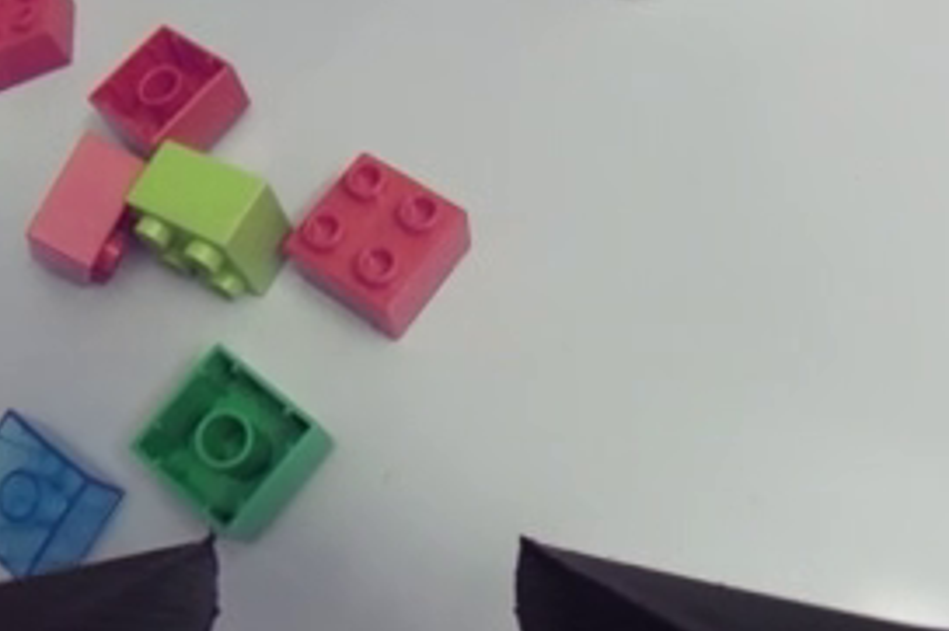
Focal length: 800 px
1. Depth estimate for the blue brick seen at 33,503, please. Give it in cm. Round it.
The blue brick seen at 33,503 sits about 17 cm away.
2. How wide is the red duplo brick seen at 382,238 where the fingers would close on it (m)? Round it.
Looks like 0.04 m.
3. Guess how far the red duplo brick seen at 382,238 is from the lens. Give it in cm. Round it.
18 cm from the camera.
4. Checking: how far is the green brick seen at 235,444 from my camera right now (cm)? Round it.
The depth is 18 cm.
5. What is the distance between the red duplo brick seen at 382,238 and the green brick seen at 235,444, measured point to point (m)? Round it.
Around 0.06 m, point to point.
